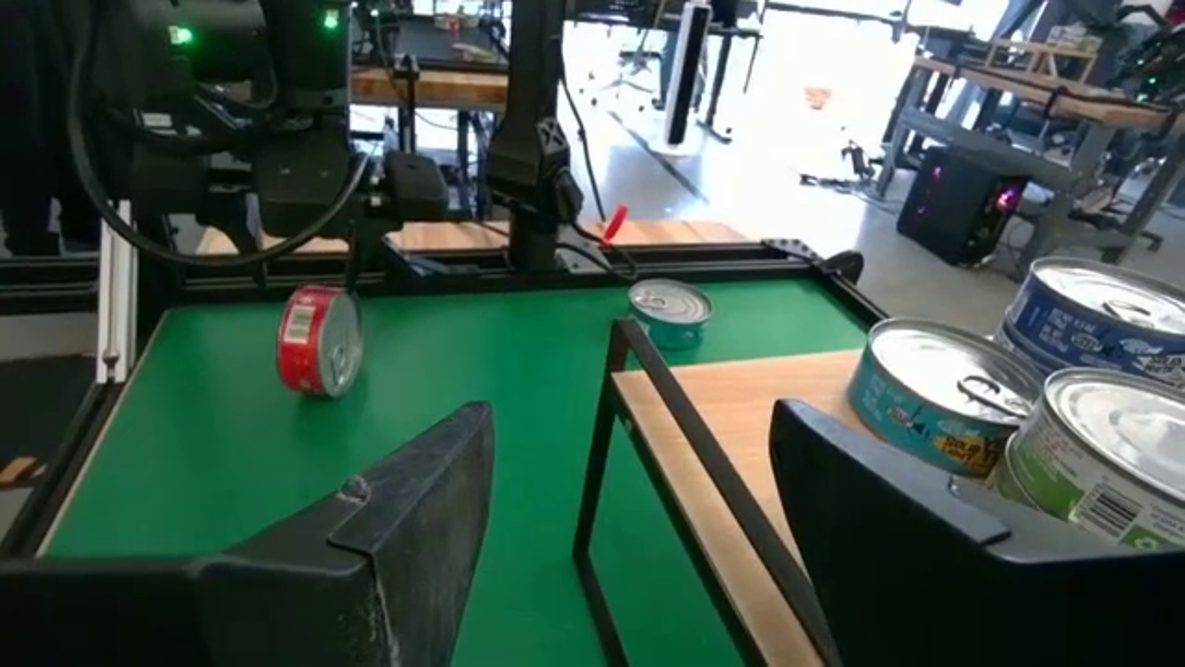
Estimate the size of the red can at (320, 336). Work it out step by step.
True size ≈ 8.1 cm
Opposite edges: (314, 393), (327, 286)
Size in the image = sqrt((327 - 314)^2 + (393 - 286)^2) = 108 px
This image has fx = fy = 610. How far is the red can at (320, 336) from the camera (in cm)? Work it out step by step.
Distance = focal length * true size / size in the image = 610 * 8.1 / 108 = 45.8 cm
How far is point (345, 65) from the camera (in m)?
0.35
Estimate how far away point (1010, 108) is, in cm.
335.7
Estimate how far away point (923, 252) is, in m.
3.24
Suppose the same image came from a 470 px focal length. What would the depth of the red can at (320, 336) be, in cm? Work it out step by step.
Distance = focal length * true size / size in the image = 470 * 8.1 / 108 = 35.2 cm
